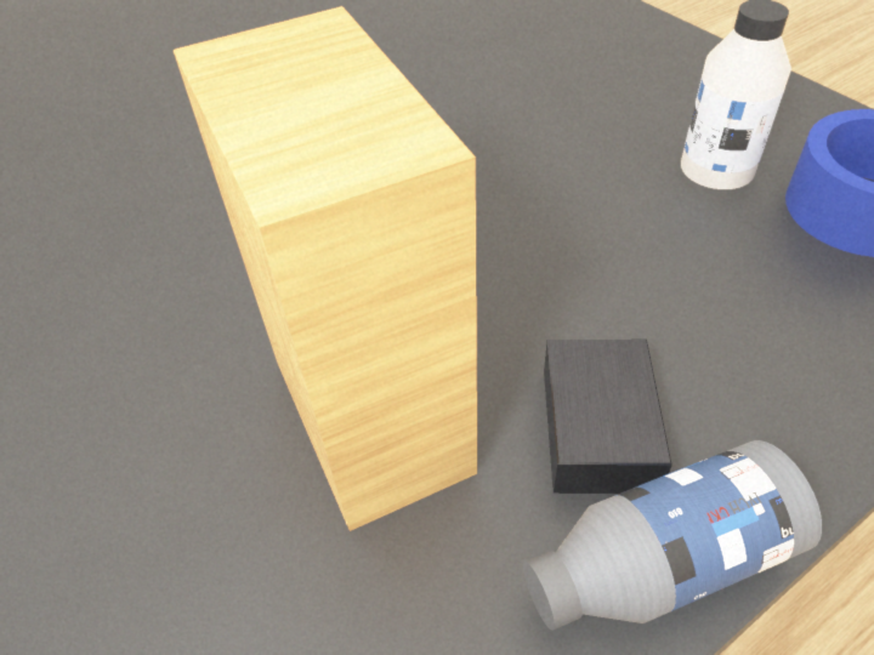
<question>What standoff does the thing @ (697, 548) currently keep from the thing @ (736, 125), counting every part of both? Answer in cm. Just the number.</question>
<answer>24.2</answer>
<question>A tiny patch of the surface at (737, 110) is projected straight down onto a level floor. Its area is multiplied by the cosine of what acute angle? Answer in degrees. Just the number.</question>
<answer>90</answer>
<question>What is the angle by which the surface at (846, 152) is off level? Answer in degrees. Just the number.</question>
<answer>90</answer>
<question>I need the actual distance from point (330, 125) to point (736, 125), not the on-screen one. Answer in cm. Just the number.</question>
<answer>34.8</answer>
